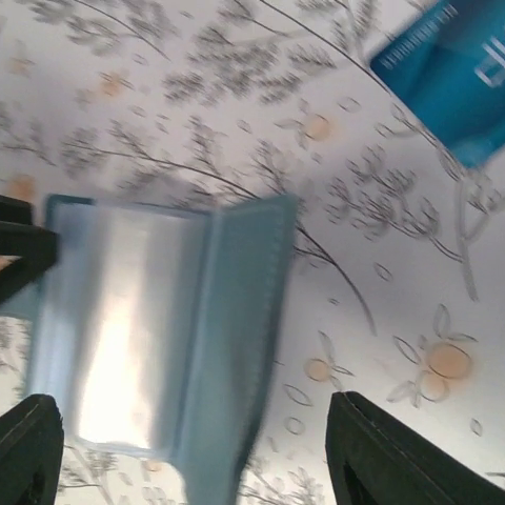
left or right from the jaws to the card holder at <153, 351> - Left
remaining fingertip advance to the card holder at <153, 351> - 7.2 centimetres
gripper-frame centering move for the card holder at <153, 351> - Left 1.8 centimetres; down 3.8 centimetres
